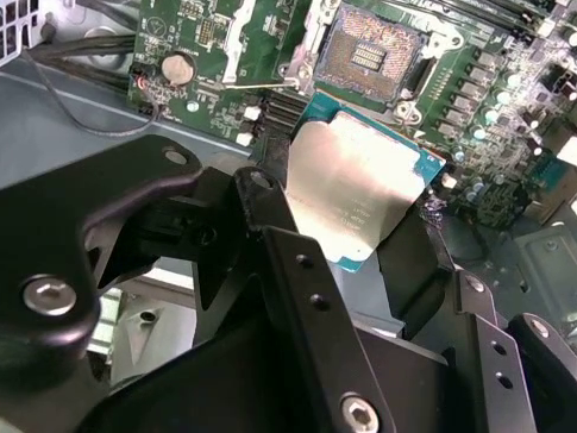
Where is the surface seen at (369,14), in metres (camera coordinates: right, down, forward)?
(0.049, -0.122, 0.281)

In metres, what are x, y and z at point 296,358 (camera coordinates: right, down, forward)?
(0.001, 0.021, 0.069)

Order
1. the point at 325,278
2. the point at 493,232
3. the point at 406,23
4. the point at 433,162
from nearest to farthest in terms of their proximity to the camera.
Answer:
the point at 325,278, the point at 433,162, the point at 406,23, the point at 493,232

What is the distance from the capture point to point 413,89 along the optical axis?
30.8 centimetres

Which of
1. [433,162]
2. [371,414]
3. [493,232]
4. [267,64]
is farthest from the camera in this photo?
[493,232]

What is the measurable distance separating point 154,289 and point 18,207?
6.11 inches

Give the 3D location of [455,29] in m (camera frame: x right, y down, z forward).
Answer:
(0.103, -0.116, 0.284)

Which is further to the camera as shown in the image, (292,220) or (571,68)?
(571,68)

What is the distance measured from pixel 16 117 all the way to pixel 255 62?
0.147 meters

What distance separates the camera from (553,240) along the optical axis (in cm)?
29.8

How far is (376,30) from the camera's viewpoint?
0.286 metres

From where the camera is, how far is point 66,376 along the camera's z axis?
0.211 feet

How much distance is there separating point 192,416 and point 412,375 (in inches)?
1.63

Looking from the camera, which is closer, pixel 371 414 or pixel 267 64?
pixel 371 414

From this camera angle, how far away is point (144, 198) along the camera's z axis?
93 millimetres

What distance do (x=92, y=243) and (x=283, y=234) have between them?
34mm

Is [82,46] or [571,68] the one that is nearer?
[571,68]

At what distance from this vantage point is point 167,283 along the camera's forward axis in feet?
0.729

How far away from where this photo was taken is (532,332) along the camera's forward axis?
0.349 feet

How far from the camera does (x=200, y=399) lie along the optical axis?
65mm

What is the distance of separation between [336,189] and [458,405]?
7.5cm

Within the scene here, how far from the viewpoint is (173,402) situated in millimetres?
63

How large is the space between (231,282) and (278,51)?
0.779 ft
